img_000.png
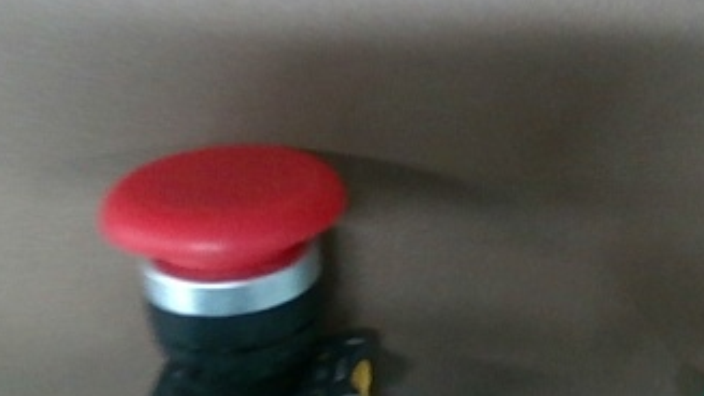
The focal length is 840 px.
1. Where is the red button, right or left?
left
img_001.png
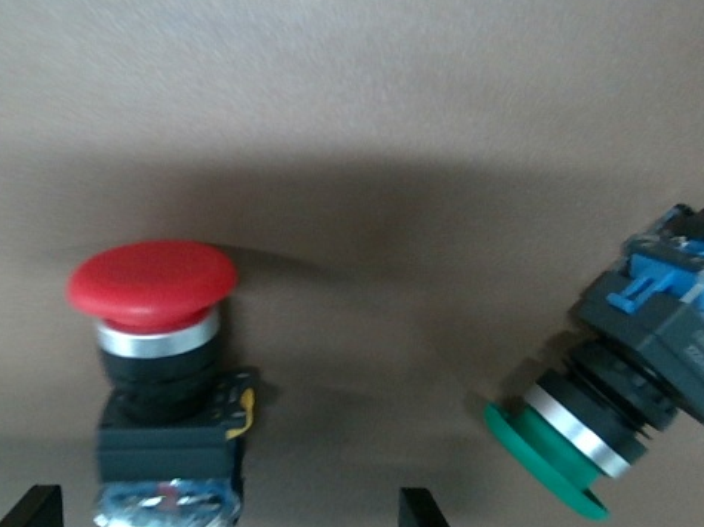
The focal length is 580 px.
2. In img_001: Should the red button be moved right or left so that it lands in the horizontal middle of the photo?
right
